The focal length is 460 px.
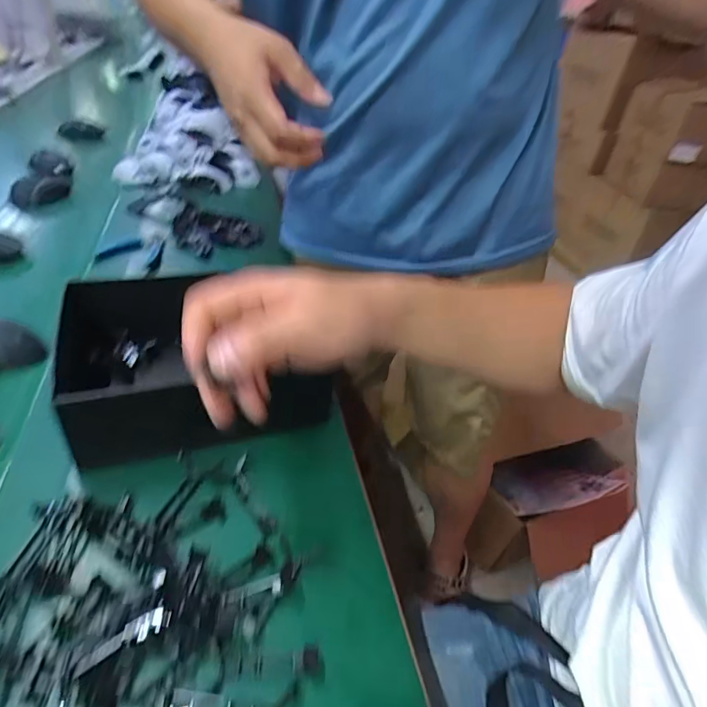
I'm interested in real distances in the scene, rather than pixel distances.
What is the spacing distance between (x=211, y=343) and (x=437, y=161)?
39.6 cm

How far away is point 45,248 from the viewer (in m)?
0.727

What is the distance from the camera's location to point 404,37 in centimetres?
49.5

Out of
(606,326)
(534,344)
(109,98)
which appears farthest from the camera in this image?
(109,98)

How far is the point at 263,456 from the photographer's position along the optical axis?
0.451 metres

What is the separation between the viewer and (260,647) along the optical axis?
0.306 meters

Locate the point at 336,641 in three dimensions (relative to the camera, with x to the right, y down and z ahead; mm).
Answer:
(-12, 203, 321)

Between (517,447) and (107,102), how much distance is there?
210.0 centimetres

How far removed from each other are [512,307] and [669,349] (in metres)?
0.137

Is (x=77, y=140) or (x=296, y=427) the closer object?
(x=296, y=427)

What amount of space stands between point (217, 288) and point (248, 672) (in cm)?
25.2

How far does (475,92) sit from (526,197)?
150 millimetres

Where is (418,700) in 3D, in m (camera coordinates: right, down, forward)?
(0.043, 0.231, 0.303)

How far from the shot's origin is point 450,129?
52.9 cm

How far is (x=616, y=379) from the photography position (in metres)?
0.344

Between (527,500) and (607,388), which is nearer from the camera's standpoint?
(607,388)

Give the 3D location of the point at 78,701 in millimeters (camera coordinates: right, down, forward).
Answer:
(-159, 201, 264)

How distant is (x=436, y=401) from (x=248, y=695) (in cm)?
52.3

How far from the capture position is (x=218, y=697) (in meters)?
0.273

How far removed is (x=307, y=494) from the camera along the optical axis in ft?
1.495

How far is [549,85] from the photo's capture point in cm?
54.0

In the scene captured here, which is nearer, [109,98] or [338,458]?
[338,458]

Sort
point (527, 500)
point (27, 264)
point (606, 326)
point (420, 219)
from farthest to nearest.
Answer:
point (527, 500), point (27, 264), point (420, 219), point (606, 326)
